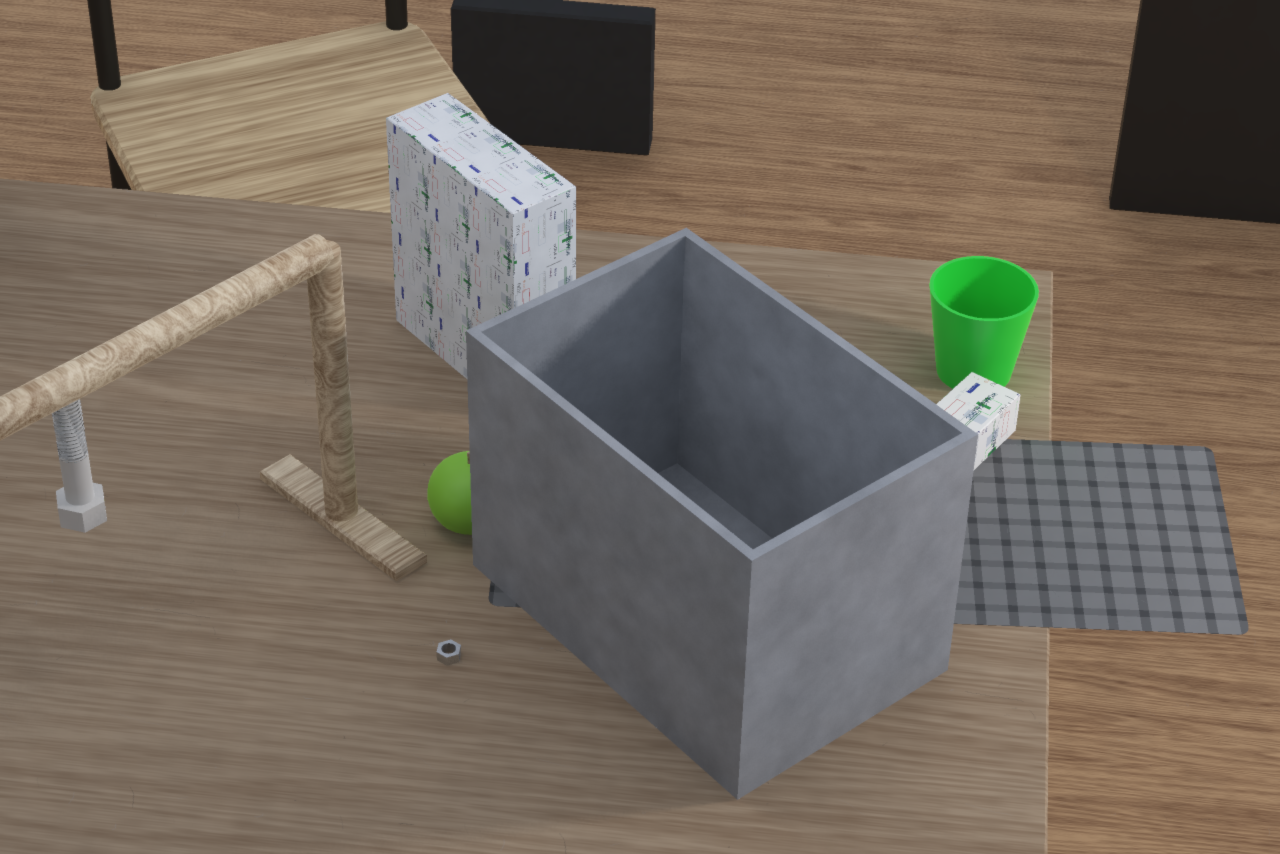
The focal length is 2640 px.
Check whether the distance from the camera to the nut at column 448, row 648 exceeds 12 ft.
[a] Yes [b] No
[b] No
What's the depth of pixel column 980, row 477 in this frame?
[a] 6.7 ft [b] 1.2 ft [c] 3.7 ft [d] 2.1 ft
[a] 6.7 ft
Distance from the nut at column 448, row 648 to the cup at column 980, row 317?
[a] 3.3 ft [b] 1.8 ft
[b] 1.8 ft
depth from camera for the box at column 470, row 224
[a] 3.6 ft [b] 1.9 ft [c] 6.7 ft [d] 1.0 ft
[c] 6.7 ft
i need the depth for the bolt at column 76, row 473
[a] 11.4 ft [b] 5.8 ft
[b] 5.8 ft
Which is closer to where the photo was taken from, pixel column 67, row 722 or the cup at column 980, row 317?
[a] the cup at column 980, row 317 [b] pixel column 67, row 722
[b] pixel column 67, row 722
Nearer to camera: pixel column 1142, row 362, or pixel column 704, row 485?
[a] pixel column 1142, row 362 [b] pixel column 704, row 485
[b] pixel column 704, row 485
